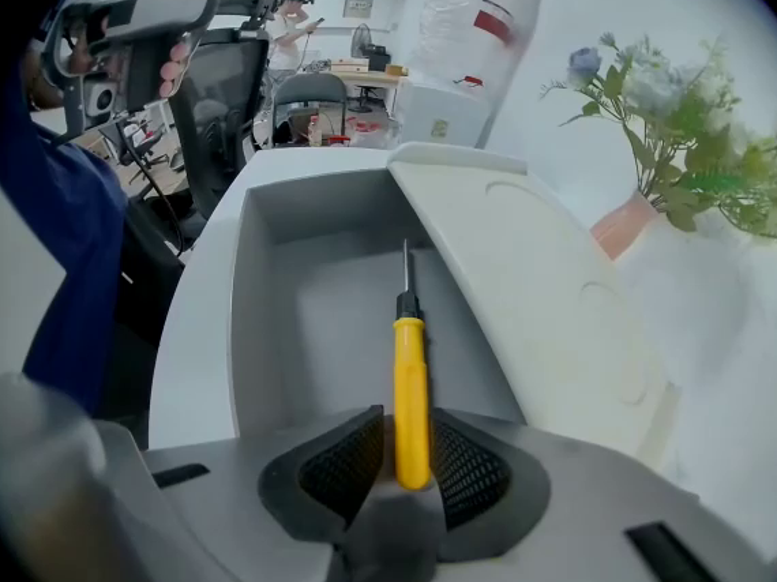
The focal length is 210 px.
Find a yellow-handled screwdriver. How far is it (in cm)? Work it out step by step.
Position in the image: (410, 371)
Opposite edges: (394, 366), (427, 365)
Size in the image = sqrt((427 - 394)^2 + (366 - 365)^2) = 33 px
Physical size: about 2.0 cm
Depth = focal length * physical size / size in the image = 210 * 2.0 / 33 = 12.7 cm
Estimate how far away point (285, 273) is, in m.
0.14
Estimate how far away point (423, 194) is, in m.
0.12
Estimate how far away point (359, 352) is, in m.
0.13
